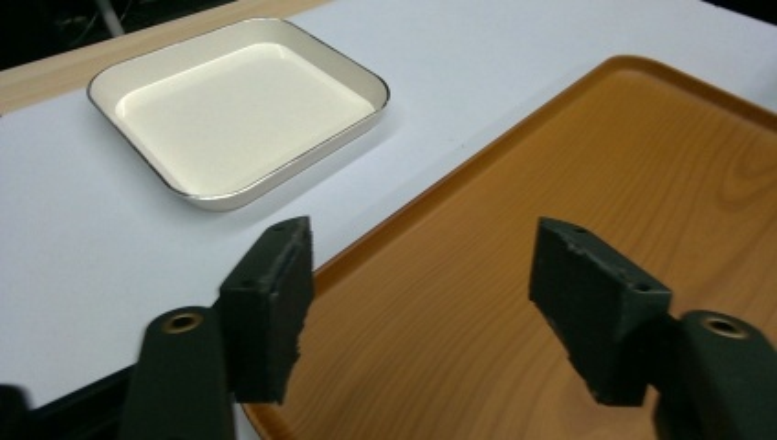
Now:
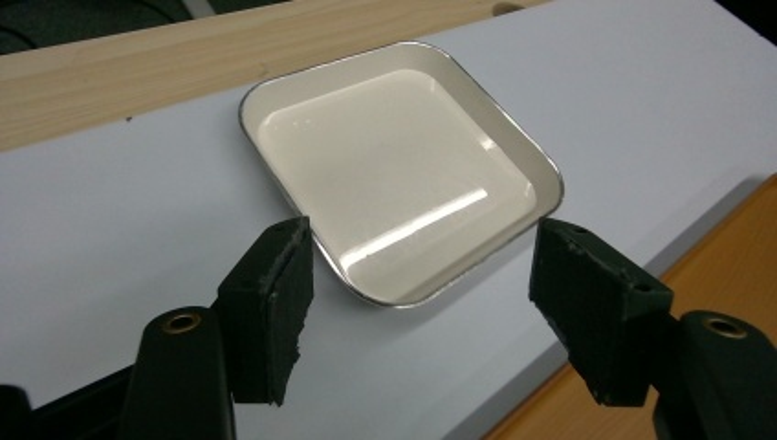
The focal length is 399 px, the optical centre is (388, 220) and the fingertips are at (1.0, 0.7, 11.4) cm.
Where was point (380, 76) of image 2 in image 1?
[234, 51]
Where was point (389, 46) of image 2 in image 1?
[235, 24]
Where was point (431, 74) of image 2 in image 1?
[281, 43]
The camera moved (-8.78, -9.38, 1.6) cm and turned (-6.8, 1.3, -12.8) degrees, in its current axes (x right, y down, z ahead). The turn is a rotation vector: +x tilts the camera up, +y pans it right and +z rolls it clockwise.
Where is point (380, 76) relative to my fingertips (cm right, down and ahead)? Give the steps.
Match in image 1: (234, 51)
Lens distortion: small
Without the rotation = (234, 51) rotated by (6.8, -1.3, 12.8) degrees = (263, -44)
Shift in y = -44 - 76 = -120 px
Pixels from centre = -44 - 220 = -264 px
Depth = (focal length × move down - pixels from centre × move ahead) / shift = (399 × (-9.38) - (-264) × 1.6) / (-120) = (-3742.62 - (-422.4)) / (-120) = -3320.22 / (-120) = 27.7 cm
Right of the camera = (x - centre x) × depth / focal length = (380 - 388) × 27.7 / 399 = -0.6 cm
Down from the camera = (y - centre y) × depth / focal length = (76 - 220) × 27.7 / 399 = -10.0 cm
From the fingertips = (right, down, depth) - fingertips = (-0.6, -10.0, 27.7) - (1.0, 0.7, 11.4) = (-1.6, -10.7, 16.3) cm
Between the fingers? no
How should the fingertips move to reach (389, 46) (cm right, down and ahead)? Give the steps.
Match in image 1: (235, 24)
Lens distortion: small
Without the rotation = (235, 24) rotated by (6.8, -1.3, 12.8) degrees = (270, -74)
Shift in y = -74 - 46 = -120 px
Pixels from centre = -74 - 220 = -294 px
Depth = (focal length × move down - pixels from centre × move ahead) / shift = (399 × (-9.38) - (-294) × 1.6) / (-120) = (-3742.62 - (-470.4)) / (-120) = -3272.22 / (-120) = 27.3 cm
Right of the camera = (x - centre x) × depth / focal length = (389 - 388) × 27.3 / 399 = 0.1 cm
Down from the camera = (y - centre y) × depth / focal length = (46 - 220) × 27.3 / 399 = -11.9 cm
From the fingertips = (right, down, depth) - fingertips = (0.1, -11.9, 27.3) - (1.0, 0.7, 11.4) = (-0.9, -12.6, 15.9) cm
Between the fingers? no
